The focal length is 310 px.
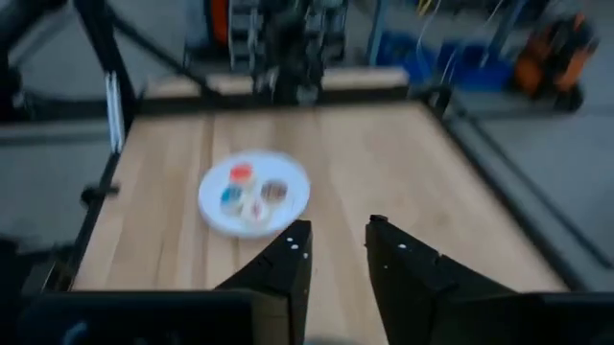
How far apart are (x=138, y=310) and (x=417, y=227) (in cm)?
54.4

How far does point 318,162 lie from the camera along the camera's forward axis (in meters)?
0.636

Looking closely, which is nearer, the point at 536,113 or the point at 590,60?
the point at 536,113

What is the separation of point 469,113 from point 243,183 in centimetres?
193.7

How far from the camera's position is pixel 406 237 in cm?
8.5

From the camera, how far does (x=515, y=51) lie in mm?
2313

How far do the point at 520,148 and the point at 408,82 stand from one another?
136.1cm

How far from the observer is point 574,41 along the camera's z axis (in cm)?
193.6

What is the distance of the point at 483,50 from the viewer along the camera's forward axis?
7.811 ft

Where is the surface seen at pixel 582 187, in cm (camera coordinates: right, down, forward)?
(143.2, 7.4, 159.9)

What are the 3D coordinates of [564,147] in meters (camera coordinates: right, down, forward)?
(1.522, -0.155, 1.820)

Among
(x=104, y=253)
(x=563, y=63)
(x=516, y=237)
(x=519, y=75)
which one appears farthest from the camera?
(x=519, y=75)

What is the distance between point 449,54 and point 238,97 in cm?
221.2

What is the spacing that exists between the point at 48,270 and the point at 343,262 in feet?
1.304

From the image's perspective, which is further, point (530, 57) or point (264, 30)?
point (530, 57)

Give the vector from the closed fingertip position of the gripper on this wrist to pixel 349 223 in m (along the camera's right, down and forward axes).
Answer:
(0.061, 0.068, 0.422)

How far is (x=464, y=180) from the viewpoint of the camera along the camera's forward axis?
2.034 feet

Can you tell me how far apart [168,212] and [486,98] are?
2309 mm

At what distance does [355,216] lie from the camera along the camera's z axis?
54.4 cm

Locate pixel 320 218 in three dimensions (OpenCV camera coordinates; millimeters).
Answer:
(22, 77, 537)

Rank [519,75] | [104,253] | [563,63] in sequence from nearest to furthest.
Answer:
[104,253] < [563,63] < [519,75]

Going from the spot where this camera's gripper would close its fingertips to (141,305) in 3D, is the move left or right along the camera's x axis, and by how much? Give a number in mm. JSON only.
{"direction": "left", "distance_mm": 30}

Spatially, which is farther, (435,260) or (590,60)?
(590,60)

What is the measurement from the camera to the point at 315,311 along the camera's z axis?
422 mm

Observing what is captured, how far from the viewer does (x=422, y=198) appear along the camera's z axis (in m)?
0.579

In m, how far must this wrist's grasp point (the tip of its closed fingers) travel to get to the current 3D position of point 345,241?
0.410

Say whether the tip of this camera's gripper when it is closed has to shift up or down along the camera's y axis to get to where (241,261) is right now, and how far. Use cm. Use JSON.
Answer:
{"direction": "down", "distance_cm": 11.5}
